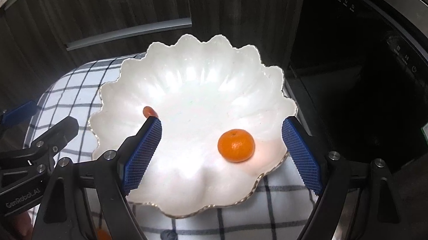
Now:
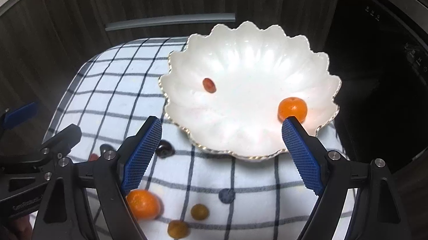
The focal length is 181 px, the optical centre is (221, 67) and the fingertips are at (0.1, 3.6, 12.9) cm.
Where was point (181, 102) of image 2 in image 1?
[114, 141]
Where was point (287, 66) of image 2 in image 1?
[234, 85]
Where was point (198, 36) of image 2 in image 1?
[131, 60]
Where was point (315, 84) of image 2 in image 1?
[267, 107]
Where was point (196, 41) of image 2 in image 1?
[129, 66]
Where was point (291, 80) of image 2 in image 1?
[240, 102]
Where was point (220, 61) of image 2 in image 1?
[160, 85]
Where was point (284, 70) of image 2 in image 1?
[231, 90]
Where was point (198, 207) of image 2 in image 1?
out of view
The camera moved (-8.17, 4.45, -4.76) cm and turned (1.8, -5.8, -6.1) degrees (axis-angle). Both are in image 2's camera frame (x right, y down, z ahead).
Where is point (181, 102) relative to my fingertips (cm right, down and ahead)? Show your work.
In image 1: (114, 141)
Lens distortion: too large to triangulate
Depth ≈ 27.8 cm
Right of the camera ≈ -6.5 cm
Down from the camera ≈ 5.5 cm
Offset = (right, down, depth) - fingertips = (-6.5, 5.5, 27.8) - (0.1, 3.6, 12.9) = (-6.6, 1.9, 14.9) cm
Between the fingers? no
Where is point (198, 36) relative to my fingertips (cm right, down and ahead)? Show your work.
In image 1: (131, 60)
Lens distortion: too large to triangulate
Depth ≈ 35.5 cm
Right of the camera ≈ -4.7 cm
Down from the camera ≈ -6.2 cm
Offset = (right, down, depth) - fingertips = (-4.7, -6.2, 35.5) - (0.1, 3.6, 12.9) = (-4.8, -9.8, 22.6) cm
Between the fingers? no
